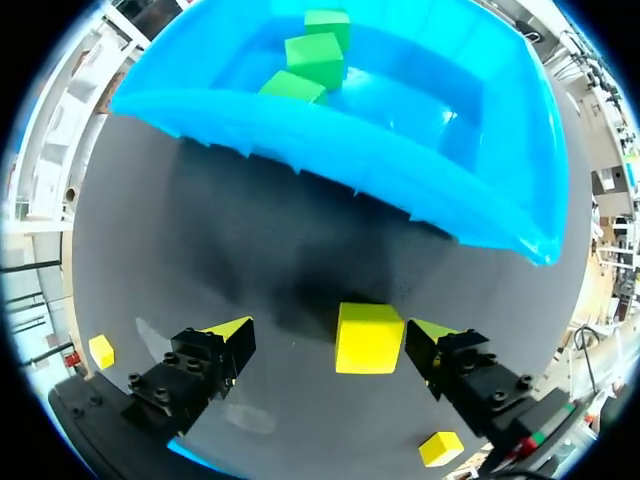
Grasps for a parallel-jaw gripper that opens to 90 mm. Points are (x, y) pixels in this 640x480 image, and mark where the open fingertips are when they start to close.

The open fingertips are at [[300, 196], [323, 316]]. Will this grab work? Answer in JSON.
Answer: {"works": false, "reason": "finger_hits_object"}

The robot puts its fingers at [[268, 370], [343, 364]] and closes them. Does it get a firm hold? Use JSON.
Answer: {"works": false, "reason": "finger_hits_object"}

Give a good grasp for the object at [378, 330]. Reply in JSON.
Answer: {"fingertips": [[317, 326], [406, 330]]}

